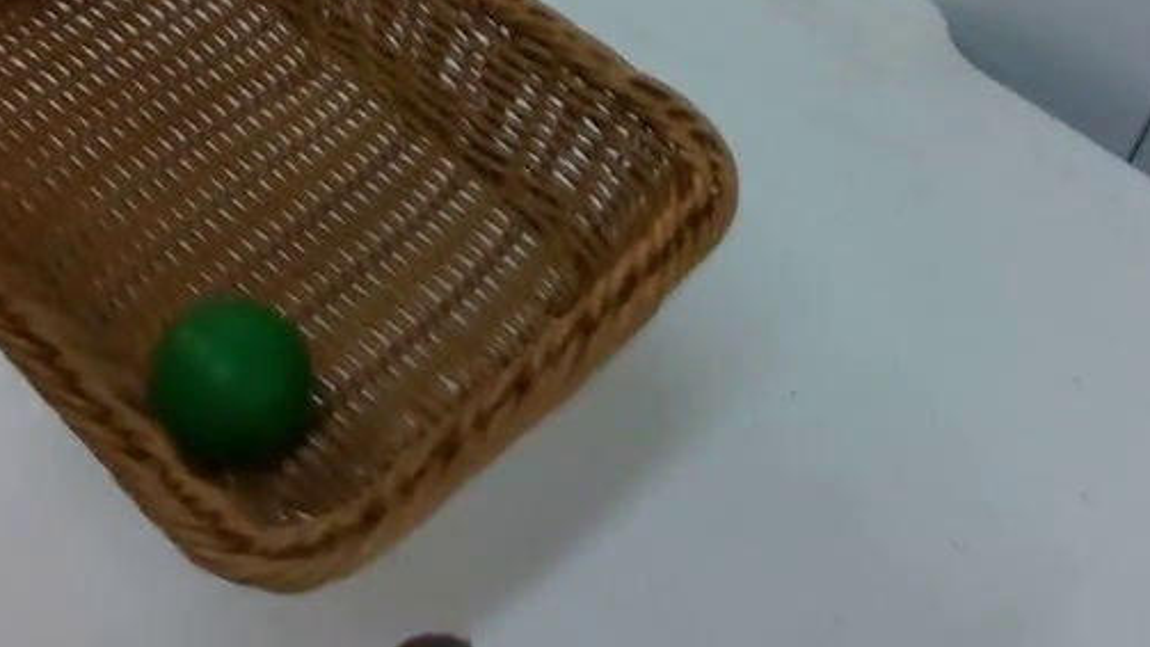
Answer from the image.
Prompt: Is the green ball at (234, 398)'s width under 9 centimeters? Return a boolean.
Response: True

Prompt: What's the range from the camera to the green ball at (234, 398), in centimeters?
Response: 44.5

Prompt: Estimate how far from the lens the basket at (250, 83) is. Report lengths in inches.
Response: 22.2

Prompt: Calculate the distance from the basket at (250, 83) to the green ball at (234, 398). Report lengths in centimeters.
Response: 17.2

